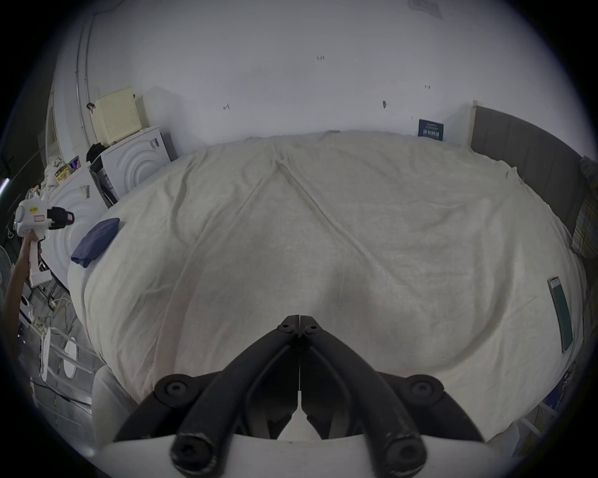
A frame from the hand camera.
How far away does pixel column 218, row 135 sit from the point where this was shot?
The depth is 104.6 cm.
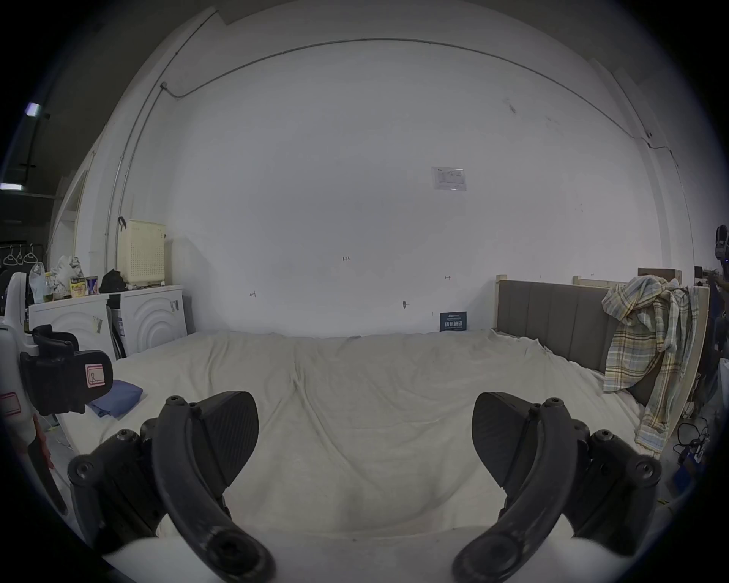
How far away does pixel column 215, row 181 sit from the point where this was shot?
The depth is 126.3 cm.
